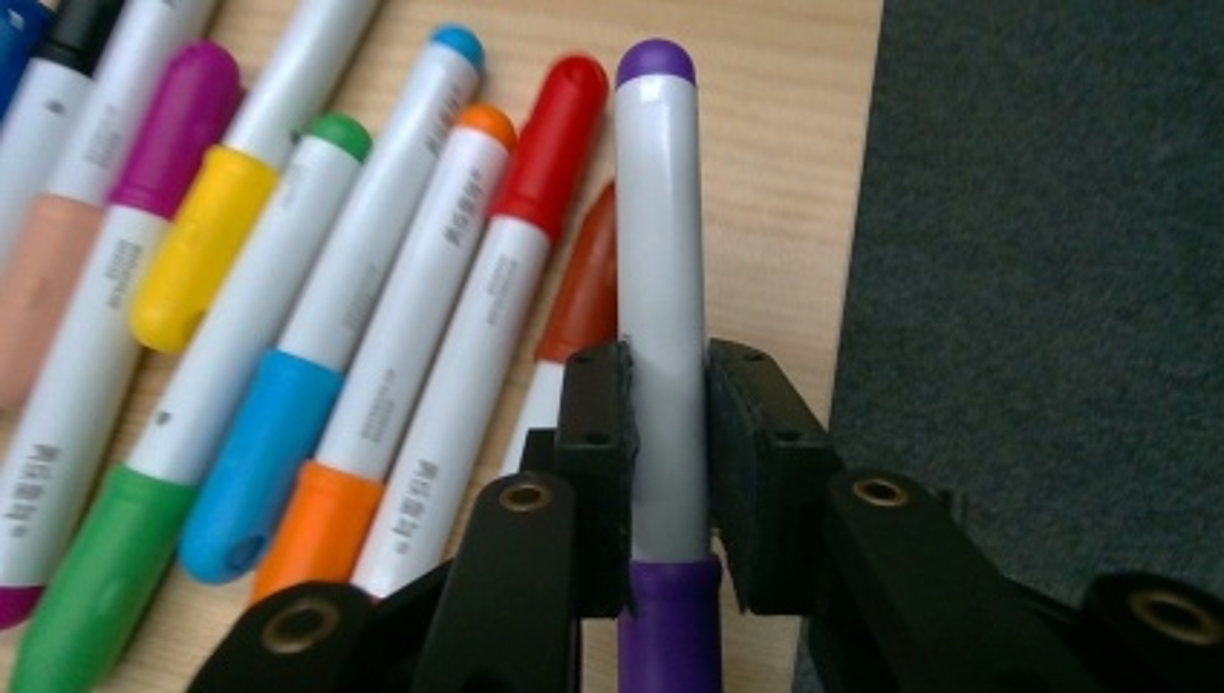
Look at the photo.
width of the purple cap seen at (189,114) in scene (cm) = 1.6
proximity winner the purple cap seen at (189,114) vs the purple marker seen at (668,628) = purple marker
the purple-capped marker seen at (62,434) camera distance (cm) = 13.0
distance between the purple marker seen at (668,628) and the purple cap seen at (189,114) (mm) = 156
